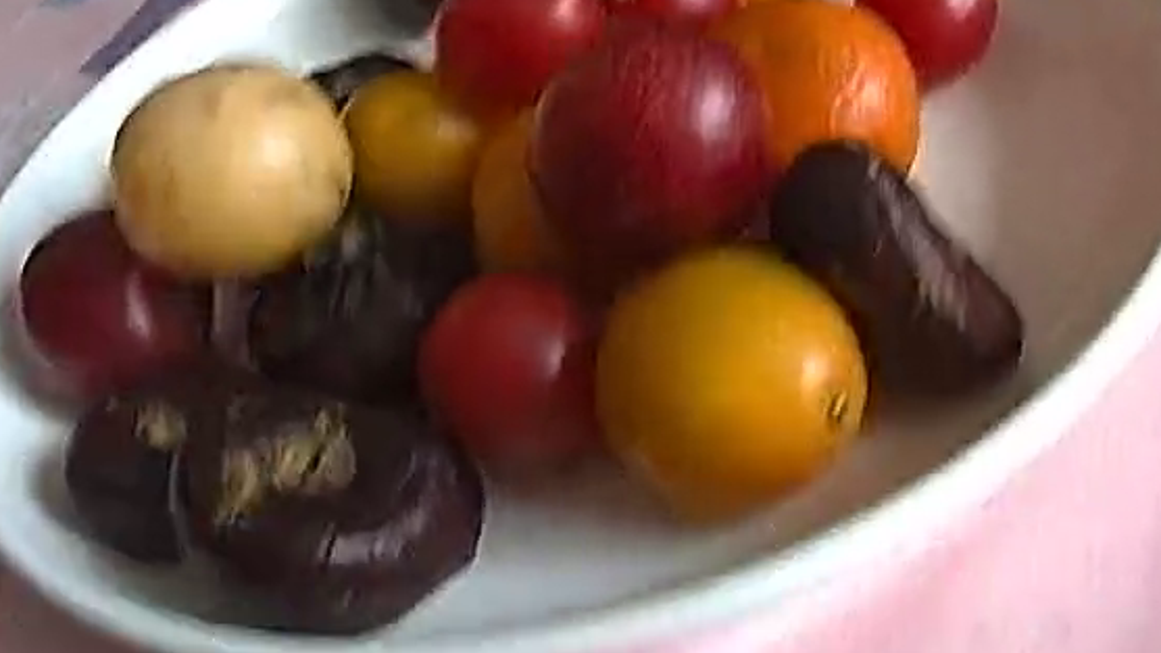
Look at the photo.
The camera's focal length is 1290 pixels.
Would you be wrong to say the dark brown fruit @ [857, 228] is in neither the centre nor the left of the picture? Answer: No.
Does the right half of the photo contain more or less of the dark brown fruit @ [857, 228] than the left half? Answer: More.
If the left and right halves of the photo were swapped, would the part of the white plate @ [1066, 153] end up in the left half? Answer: Yes.
